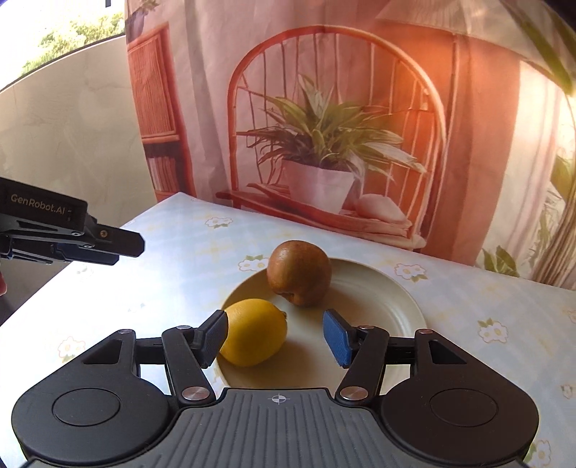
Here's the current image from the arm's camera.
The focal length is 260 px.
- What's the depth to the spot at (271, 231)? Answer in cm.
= 42.4
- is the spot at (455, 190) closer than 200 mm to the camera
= No.
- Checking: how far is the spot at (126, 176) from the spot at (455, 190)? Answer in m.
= 0.995
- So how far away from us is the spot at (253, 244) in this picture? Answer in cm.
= 39.7
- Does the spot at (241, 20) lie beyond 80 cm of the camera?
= No.
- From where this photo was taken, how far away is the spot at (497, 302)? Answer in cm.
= 25.7
